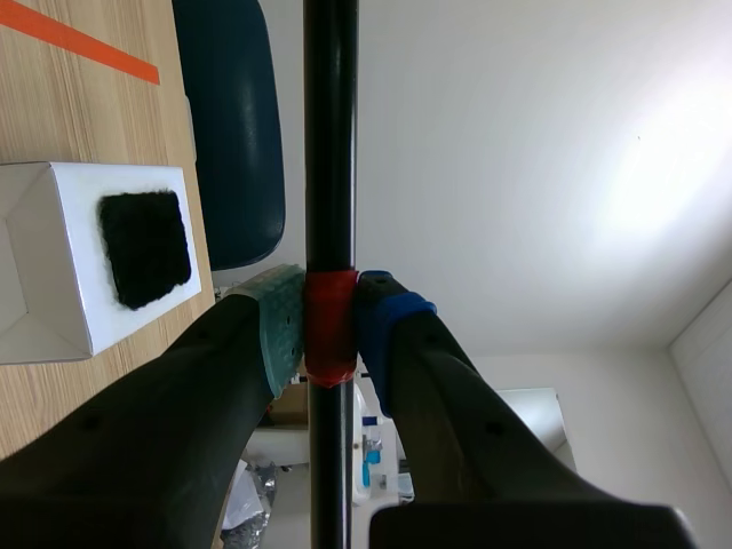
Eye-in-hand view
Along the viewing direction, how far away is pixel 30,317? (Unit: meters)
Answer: 0.258m
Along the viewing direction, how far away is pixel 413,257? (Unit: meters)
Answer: 1.967m
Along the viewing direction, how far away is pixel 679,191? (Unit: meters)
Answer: 1.690m
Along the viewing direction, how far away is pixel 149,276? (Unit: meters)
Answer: 0.320m
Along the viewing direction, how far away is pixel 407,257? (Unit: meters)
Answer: 1.967m
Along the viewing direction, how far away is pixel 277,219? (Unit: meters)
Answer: 0.743m
